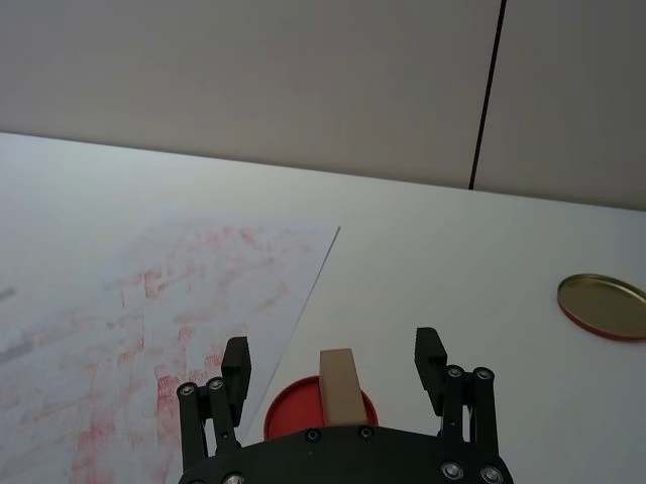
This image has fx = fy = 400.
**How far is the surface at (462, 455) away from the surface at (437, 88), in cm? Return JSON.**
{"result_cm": 36.8}

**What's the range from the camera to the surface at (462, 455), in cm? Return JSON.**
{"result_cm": 10.1}

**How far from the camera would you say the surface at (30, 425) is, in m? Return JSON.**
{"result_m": 0.239}

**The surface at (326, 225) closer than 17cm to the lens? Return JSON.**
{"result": false}

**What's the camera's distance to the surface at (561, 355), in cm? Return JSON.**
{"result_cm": 26.5}

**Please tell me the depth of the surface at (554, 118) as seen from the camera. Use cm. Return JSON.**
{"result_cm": 37.1}

